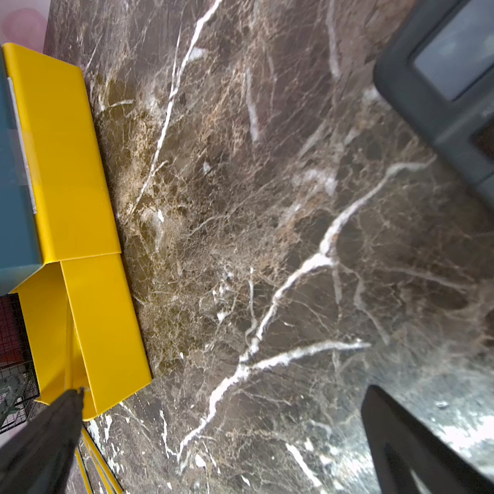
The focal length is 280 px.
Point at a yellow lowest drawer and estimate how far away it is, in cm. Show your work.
Location: (78, 289)
Opposite edges: (21, 46), (100, 413)
Size in pixels = √((100 − 21)² + (413 − 46)²) = 375 px
Actual size ≈ 33.0 cm
Depth = focal length × actual size / size in pixels = 280 × 33.0 / 375 = 24.6 cm
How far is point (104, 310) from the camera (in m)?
0.269
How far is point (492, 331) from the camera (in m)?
0.112
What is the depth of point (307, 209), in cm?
15.9
